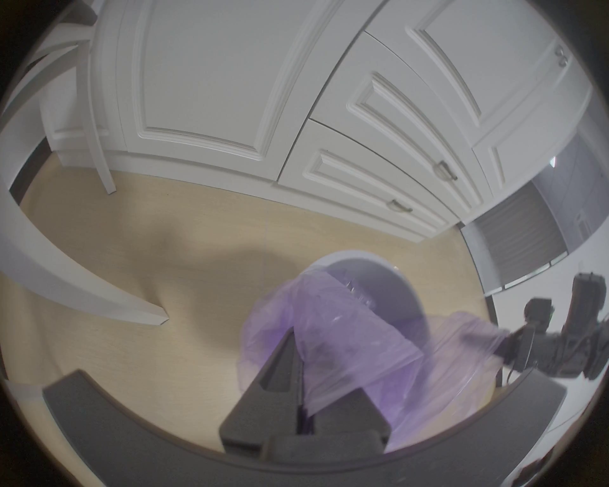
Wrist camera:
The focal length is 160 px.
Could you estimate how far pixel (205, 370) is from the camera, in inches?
Roughly 8.9 inches

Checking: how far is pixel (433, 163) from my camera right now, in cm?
Roughly 33.6 centimetres

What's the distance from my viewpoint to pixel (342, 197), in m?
Roughly 0.465 metres

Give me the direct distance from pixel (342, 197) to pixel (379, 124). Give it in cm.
Roughly 22.8 centimetres

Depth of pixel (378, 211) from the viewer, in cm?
Roughly 52.4 centimetres

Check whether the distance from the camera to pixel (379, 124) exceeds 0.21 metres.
Yes

